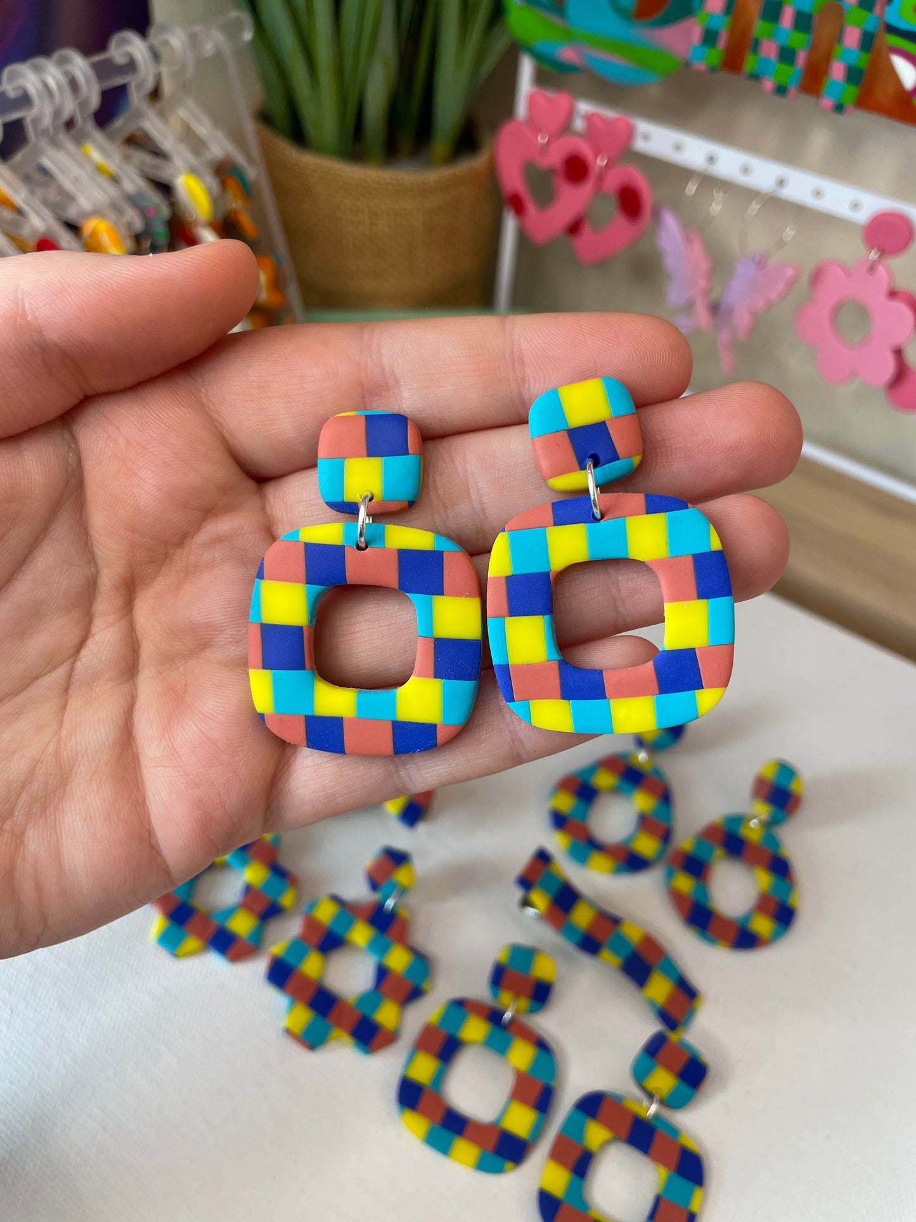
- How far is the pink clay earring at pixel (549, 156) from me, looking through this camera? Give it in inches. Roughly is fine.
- about 21 inches
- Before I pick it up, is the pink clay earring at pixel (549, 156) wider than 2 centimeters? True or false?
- true
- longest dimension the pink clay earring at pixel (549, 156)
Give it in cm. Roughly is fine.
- about 5 centimeters
